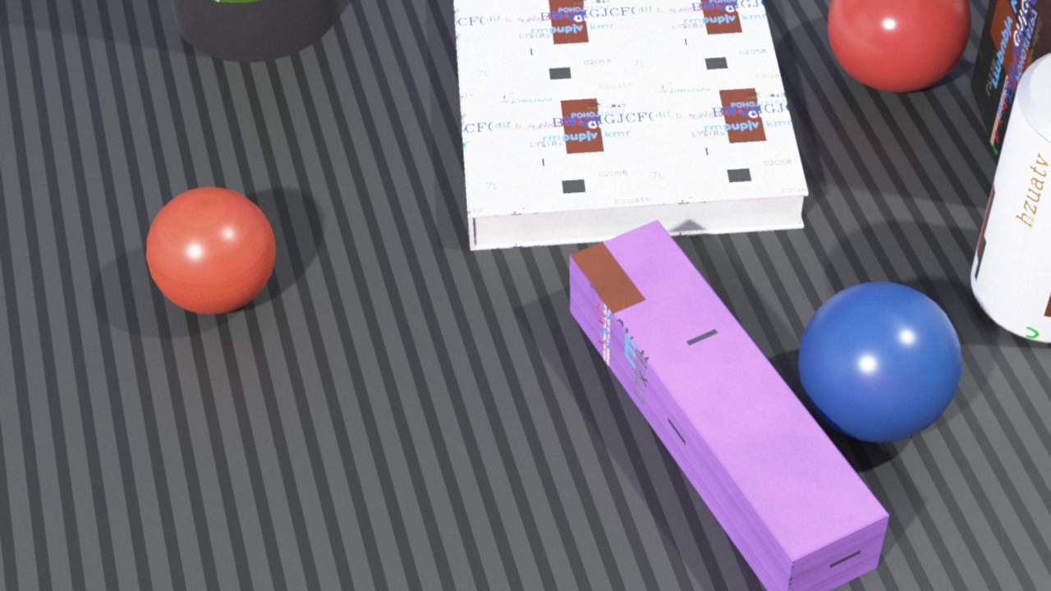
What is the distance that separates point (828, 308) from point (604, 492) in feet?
0.39

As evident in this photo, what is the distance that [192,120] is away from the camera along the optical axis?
895 mm

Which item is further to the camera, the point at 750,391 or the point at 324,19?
the point at 324,19

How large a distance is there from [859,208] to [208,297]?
0.31 m

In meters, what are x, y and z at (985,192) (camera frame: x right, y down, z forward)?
(0.219, -0.049, 0.850)

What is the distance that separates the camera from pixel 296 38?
920mm

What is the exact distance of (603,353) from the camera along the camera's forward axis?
78.6 centimetres

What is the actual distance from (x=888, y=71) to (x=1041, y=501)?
0.23 meters

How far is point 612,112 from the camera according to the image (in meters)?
0.86

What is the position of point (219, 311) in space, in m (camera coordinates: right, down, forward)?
(-0.136, 0.007, 0.793)

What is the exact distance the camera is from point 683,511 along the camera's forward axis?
73.8cm

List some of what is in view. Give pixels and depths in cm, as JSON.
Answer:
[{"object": "box", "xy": [726, 414], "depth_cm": 72.0}]

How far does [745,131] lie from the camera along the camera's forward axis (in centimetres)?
84.8

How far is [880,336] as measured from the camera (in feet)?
2.34

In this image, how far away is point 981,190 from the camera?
85.2 cm

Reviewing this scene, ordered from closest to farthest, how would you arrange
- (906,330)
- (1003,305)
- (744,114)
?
(906,330) < (1003,305) < (744,114)

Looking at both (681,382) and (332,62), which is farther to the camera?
(332,62)

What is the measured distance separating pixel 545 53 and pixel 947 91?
203 mm
